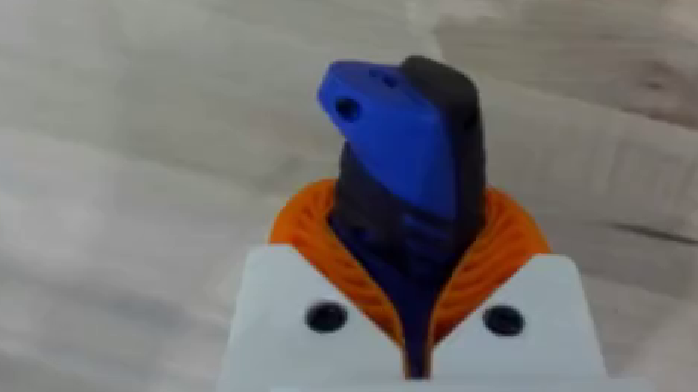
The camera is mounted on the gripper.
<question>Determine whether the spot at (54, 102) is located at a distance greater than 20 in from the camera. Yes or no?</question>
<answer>No.</answer>
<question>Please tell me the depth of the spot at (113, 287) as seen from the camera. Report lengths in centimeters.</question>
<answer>Around 35.5 cm.</answer>
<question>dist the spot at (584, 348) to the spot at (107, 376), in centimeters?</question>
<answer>Around 35.0 cm.</answer>
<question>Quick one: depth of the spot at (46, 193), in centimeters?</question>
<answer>Around 33.8 cm.</answer>
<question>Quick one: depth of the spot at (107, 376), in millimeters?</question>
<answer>Around 382 mm.</answer>
